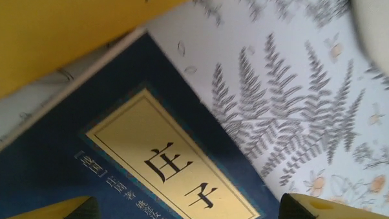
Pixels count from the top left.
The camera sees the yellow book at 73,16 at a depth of ten centimetres.
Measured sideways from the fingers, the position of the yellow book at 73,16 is five centimetres left.
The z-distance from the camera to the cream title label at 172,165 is eleven centimetres.
